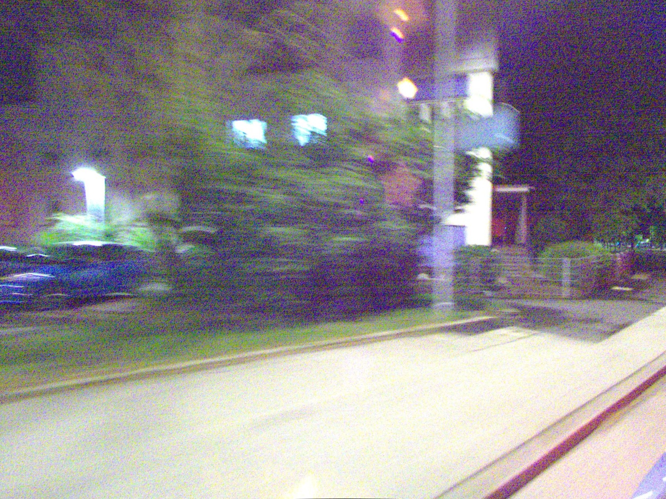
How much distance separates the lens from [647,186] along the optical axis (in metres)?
19.4

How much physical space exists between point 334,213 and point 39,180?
21.1 meters

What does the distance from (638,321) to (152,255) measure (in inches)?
359

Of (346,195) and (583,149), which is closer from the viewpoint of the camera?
(346,195)

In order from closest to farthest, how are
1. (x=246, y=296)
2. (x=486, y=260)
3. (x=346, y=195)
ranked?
(x=246, y=296) < (x=346, y=195) < (x=486, y=260)

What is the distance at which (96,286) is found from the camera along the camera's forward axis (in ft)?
34.7

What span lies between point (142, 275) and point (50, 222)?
18.2 metres

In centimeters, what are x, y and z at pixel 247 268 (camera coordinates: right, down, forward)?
(-129, 27, 628)

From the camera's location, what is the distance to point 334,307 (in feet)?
23.2

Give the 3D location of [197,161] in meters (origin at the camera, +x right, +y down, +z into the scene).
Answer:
(-1.91, -1.21, 5.91)

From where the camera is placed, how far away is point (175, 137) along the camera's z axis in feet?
20.8

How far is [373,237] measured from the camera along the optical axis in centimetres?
714

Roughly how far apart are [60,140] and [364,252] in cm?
2052

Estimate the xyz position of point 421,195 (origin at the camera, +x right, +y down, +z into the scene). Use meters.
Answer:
(1.72, -1.01, 7.99)

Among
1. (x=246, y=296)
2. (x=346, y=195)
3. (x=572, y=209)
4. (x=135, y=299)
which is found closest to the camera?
(x=246, y=296)

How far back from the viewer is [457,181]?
8.79m

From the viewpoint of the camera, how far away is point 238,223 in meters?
6.13

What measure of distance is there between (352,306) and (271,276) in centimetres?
188

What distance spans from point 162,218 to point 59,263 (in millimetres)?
5118

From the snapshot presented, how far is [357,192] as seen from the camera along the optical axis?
24.3 feet

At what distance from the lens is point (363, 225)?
24.0 ft

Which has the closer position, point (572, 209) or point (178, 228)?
point (178, 228)

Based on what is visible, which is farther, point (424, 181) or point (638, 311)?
point (638, 311)
